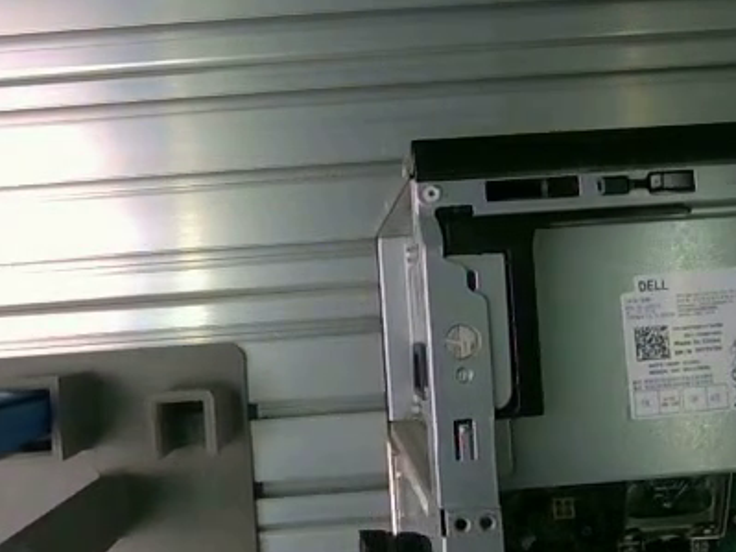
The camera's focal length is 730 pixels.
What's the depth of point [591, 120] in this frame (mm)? Looks like 385 millimeters.
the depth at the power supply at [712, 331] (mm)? I'd estimate 219 millimeters.
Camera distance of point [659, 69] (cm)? It's 38.8 centimeters away.
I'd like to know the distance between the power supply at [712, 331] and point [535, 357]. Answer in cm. They're about 5.8 centimeters apart.
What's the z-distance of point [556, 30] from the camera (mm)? Depth: 386 millimeters.
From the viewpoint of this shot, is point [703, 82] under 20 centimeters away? No.
